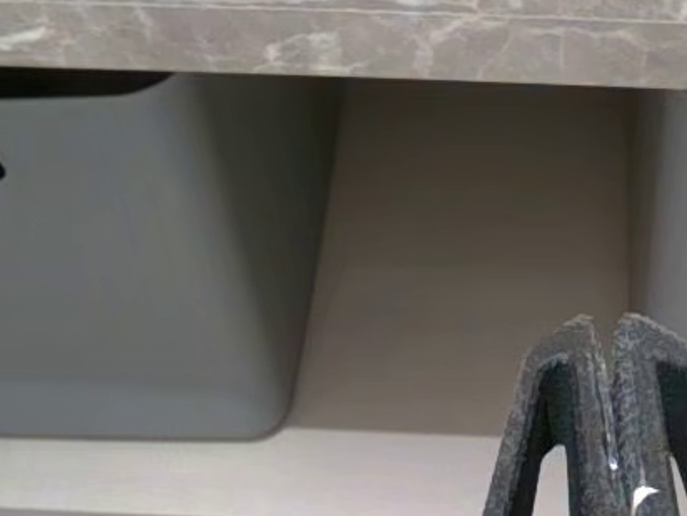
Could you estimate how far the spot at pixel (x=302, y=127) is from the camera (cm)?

About 69.6 centimetres

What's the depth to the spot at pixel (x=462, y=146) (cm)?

About 83.1 centimetres

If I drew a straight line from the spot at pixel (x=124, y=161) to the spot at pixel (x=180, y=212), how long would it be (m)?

About 0.037 metres

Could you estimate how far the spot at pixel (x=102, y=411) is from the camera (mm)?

About 657 millimetres

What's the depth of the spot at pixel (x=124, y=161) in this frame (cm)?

About 47.6 centimetres

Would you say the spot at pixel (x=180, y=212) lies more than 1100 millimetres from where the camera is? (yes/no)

No

